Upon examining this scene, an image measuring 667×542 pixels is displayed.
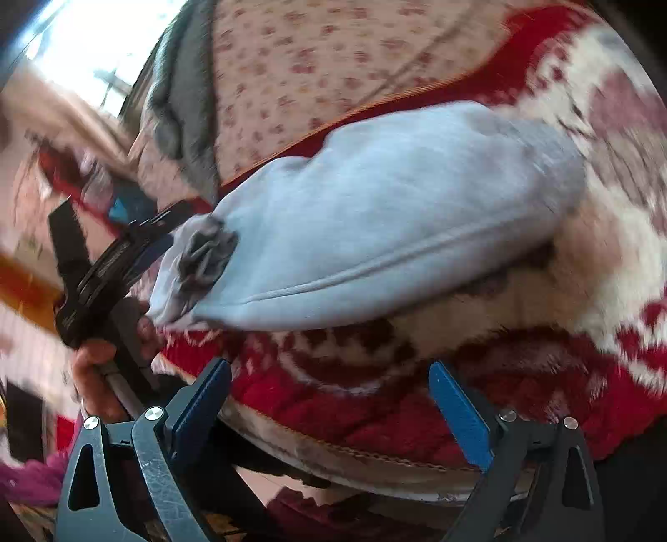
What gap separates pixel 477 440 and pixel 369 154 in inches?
7.25

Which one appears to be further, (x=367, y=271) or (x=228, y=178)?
(x=228, y=178)

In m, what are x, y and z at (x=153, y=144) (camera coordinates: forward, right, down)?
(0.680, -0.661, -0.537)

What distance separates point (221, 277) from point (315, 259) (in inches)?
6.55

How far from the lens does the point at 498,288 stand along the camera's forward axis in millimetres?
134

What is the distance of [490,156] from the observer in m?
0.104

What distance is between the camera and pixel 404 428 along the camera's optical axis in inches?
5.51

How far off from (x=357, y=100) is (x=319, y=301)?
0.431 meters

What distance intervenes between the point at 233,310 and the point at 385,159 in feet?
0.593

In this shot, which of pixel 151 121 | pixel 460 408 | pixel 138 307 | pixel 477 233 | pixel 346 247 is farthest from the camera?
pixel 151 121

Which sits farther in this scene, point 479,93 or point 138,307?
point 479,93

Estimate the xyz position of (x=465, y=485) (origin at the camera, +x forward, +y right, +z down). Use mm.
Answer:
(108, 86, 125)

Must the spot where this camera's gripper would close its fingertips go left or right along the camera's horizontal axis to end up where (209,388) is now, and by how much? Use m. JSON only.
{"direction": "left", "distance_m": 0.049}

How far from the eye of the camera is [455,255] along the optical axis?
0.365 feet

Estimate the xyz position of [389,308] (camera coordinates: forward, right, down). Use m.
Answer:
(0.136, 0.032, 0.011)

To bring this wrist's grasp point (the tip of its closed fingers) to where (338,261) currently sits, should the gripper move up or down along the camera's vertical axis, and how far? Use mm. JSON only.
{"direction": "up", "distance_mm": 52}

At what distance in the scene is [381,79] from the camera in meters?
0.342

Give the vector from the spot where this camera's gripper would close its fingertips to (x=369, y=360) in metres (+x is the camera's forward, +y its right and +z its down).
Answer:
(0.040, 0.026, 0.013)

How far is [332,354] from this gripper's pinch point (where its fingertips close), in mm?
59

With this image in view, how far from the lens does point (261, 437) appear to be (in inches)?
9.30

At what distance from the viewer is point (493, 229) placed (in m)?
0.101

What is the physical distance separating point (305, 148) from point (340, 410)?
493mm

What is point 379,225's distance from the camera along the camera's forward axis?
0.138 m

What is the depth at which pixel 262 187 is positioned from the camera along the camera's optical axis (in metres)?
0.328

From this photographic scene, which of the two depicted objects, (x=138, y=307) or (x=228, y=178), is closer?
(x=138, y=307)

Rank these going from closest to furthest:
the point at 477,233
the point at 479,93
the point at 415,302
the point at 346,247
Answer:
the point at 477,233 < the point at 415,302 < the point at 346,247 < the point at 479,93

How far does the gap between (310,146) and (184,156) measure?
47.0 cm
